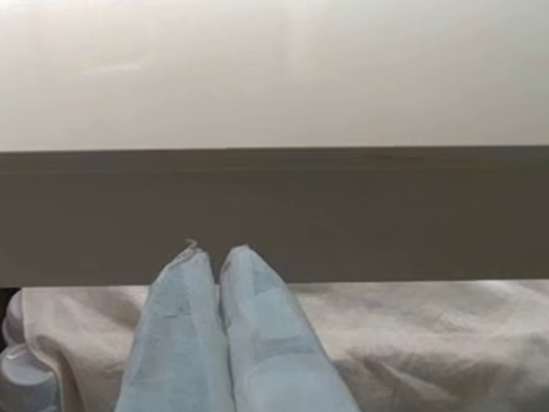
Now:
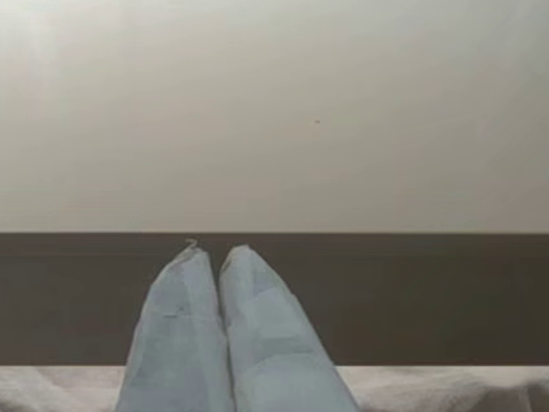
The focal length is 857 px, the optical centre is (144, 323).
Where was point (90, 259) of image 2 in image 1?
[508, 168]
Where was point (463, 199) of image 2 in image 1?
out of view
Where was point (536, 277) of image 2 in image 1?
out of view
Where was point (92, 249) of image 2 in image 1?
[514, 157]
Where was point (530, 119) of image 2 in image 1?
out of view
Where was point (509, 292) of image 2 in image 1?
out of view
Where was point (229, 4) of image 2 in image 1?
out of view
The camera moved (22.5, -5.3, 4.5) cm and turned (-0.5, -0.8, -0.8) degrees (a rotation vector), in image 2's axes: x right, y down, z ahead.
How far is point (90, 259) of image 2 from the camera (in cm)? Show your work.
Match in image 1: (508, 168)
Lens distortion: small
Without the rotation = (508, 168) rotated by (0.5, 0.8, 0.8) degrees = (525, 165)
Shift in x = 525 − 90 = 435 px
Pixels from centre = 525 − 144 = 381 px
Depth = (focal length × move right − pixels from centre × move ahead) / shift = (857 × 22.5 − 381 × 4.5) / 435 = (19282.5 − 1714.5) / 435 = 17568 / 435 = 40.4 cm
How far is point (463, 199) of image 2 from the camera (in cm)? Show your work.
Match in image 1: out of view, so can't triangulate
Depth by eye ≈ 40.4 cm
